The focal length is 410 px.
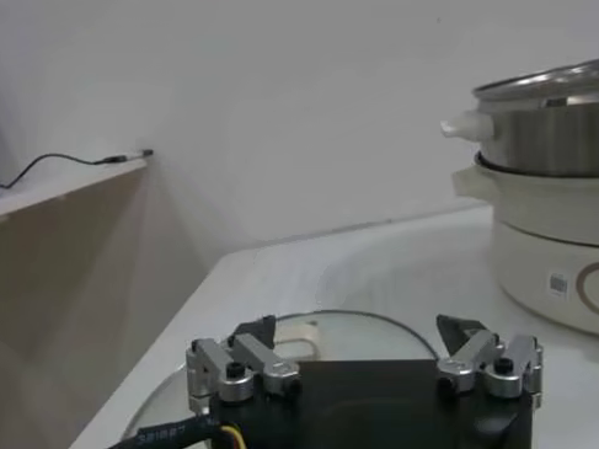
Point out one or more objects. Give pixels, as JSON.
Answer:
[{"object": "round glass lid", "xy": [309, 336]}]

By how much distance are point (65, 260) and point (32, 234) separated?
8.3cm

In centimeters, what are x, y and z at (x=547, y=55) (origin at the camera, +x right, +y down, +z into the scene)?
(40.7, -27.7, 62.6)

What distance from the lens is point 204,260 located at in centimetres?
84.0

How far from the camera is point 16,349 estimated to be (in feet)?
3.229

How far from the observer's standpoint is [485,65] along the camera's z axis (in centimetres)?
64.8

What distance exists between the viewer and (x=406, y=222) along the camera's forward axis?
0.727 metres

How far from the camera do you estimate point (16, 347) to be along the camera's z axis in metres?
0.982

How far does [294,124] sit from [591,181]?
1.727ft

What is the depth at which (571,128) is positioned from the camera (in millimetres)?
282

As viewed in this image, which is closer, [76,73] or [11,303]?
[76,73]

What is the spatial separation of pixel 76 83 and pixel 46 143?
0.454 ft

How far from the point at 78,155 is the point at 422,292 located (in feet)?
2.304

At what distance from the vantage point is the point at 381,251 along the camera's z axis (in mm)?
629

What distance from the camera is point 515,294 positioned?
38.2 centimetres

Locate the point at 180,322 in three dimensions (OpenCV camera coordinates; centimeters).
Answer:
(-15.9, 13.2, 55.9)

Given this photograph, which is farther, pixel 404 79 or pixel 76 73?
pixel 76 73

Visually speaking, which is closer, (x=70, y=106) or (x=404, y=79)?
(x=404, y=79)
